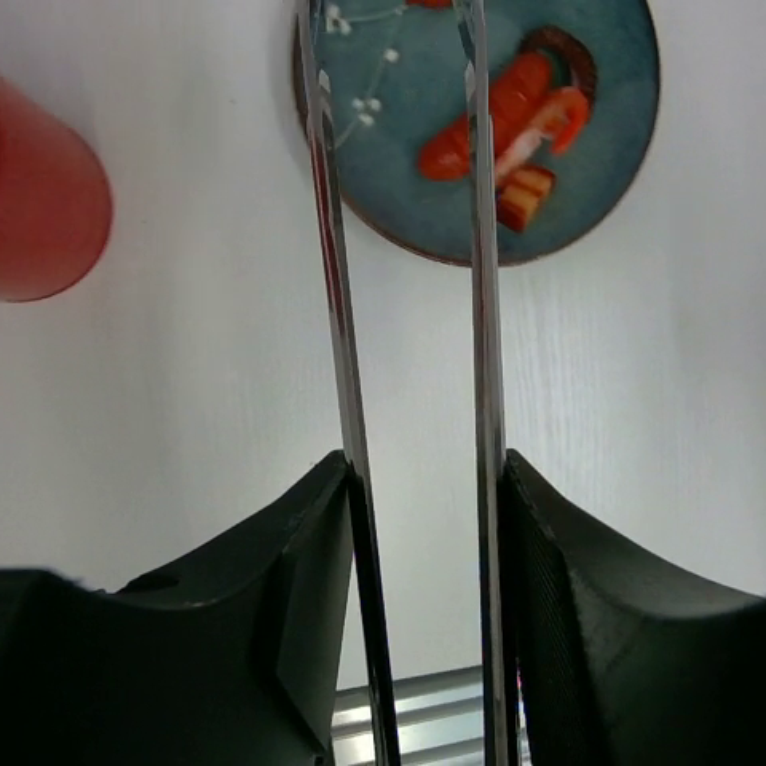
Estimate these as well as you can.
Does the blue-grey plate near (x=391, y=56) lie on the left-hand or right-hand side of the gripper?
Should be left.
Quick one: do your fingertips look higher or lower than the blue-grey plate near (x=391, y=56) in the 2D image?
In the 2D image, the fingertips appear lower than the blue-grey plate near (x=391, y=56).
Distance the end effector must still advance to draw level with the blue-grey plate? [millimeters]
Around 286 millimetres forward.
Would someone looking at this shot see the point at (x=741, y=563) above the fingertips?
No.
